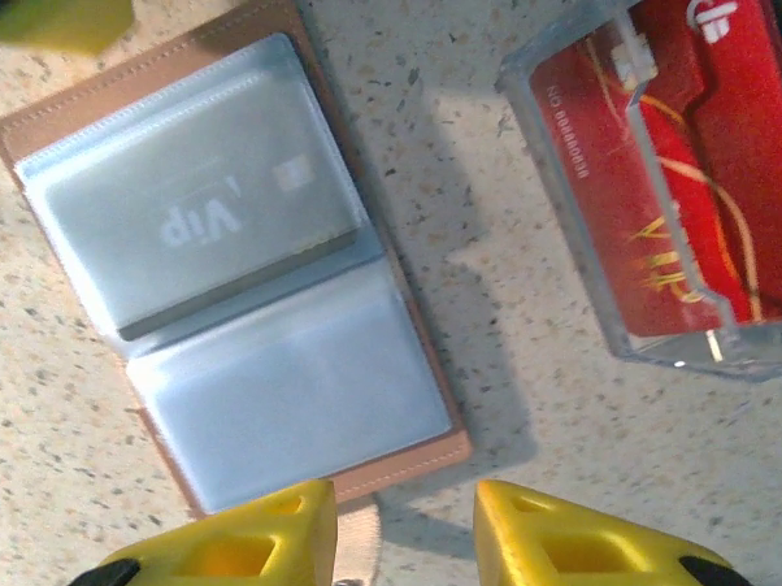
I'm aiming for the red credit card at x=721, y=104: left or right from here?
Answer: right
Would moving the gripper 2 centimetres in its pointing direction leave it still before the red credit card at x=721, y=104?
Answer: Yes
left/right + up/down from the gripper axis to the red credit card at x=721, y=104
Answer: Right: 7.4 centimetres, up: 6.5 centimetres
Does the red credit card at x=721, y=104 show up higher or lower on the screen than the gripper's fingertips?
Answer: Higher
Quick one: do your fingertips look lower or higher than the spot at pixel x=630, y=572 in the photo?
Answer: Higher
